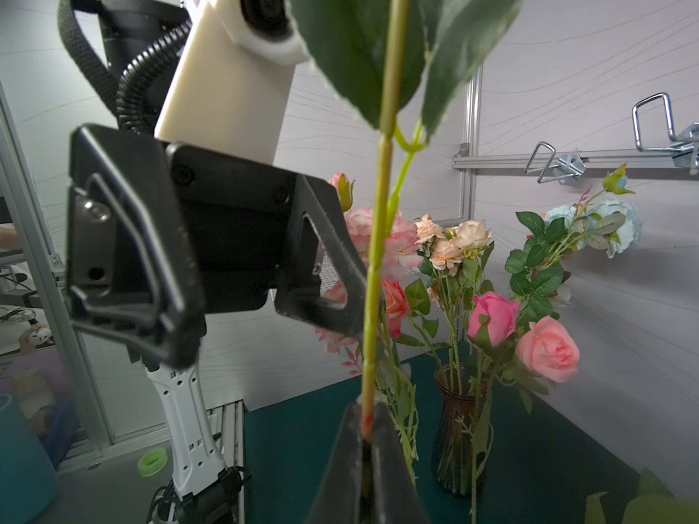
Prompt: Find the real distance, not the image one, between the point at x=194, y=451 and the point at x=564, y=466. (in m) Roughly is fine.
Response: approximately 0.71m

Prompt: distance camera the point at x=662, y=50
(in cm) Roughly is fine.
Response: approximately 46cm

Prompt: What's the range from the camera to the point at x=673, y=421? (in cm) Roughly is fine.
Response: approximately 51cm

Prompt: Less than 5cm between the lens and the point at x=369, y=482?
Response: no

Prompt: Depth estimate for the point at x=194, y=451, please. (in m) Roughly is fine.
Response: approximately 0.45m

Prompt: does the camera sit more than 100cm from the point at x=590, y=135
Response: no

